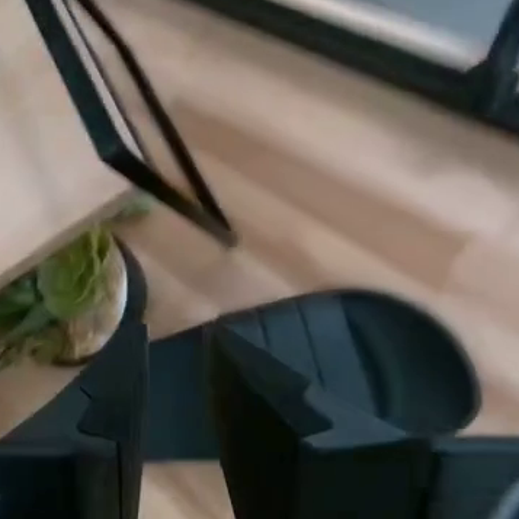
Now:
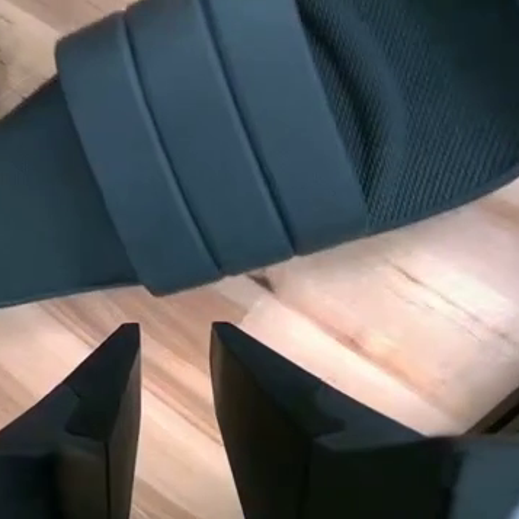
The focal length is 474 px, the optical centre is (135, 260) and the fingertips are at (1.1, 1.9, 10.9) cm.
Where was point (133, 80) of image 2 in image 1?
[261, 339]
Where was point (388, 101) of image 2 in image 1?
[395, 374]
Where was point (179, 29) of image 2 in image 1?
[288, 321]
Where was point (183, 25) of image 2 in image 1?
[290, 319]
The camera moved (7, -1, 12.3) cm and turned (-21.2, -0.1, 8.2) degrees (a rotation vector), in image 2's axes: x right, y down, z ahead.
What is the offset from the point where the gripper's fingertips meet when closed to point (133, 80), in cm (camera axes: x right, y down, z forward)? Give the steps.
Match in image 1: (261, 339)
Lens distortion: small
Corrected for the turn = (261, 339) rotated by (21.2, 0.1, -8.2) degrees = (261, 143)
Parallax in x = 261 - 133 = 128 px
Pixels from centre = 261 - 135 = 126 px
Depth = (focal length * move right - pixels from centre * move ahead) / parallax = (474 * 7 - 126 * 12.3) / 128 = (3318 - 1549.8) / 128 = 1768.2 / 128 = 13.8 cm
Right of the camera = (x - centre x) * depth / focal length = (133 - 135) * 13.8 / 474 = -0.1 cm
Down from the camera = (y - centre y) * depth / focal length = (80 - 260) * 13.8 / 474 = -5.2 cm
From the fingertips = (right, down, depth) - fingertips = (-0.1, -5.2, 13.8) - (1.1, 1.9, 10.9) = (-1.2, -7.1, 2.9) cm
Between the fingers? no
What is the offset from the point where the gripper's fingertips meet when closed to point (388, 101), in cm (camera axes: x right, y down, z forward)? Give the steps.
Match in image 1: (395, 374)
Lens distortion: small
Corrected for the turn = (395, 374) rotated by (21.2, 0.1, -8.2) degrees = (396, 158)
Parallax in y = 158 - 101 = 57 px
Pixels from centre = 158 - 260 = -102 px
Depth = (focal length * move down - pixels from centre * move ahead) / parallax = (474 * (-1) - (-102) * 12.3) / 57 = (-474 - (-1254.6)) / 57 = 780.6 / 57 = 13.7 cm
Right of the camera = (x - centre x) * depth / focal length = (388 - 135) * 13.7 / 474 = 7.3 cm
Down from the camera = (y - centre y) * depth / focal length = (101 - 260) * 13.7 / 474 = -4.6 cm
From the fingertips = (right, down, depth) - fingertips = (7.3, -4.6, 13.7) - (1.1, 1.9, 10.9) = (6.2, -6.5, 2.8) cm
Between the fingers? no
